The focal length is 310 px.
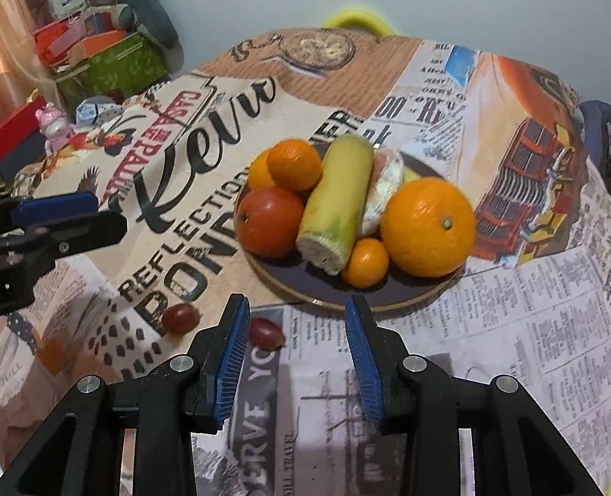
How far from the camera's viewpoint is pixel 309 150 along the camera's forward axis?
20.2cm

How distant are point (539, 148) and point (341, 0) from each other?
1089mm

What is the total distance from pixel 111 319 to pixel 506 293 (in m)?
0.309

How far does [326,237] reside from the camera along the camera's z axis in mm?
185

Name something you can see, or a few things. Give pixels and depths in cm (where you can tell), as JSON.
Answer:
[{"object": "peeled fruit", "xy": [384, 191]}, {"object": "dark round plate", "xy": [299, 286], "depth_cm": 20.7}, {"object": "table", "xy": [559, 324]}, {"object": "small mandarin", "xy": [366, 263], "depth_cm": 19.9}, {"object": "red tomato", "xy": [270, 222], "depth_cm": 20.0}]

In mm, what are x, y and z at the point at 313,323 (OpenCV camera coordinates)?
(6, 51, 208)

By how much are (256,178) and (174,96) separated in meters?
0.288

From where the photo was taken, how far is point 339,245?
0.185 meters

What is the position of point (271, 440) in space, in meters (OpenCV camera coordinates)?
(-0.019, 0.113, 0.159)

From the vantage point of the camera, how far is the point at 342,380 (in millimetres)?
182

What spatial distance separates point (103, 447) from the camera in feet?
0.162

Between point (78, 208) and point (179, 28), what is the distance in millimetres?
1559

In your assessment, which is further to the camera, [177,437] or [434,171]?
[434,171]

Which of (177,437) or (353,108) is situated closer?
(177,437)

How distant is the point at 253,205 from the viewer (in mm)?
205

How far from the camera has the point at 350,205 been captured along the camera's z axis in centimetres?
20.2

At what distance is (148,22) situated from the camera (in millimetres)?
1063

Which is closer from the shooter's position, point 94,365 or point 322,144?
point 94,365
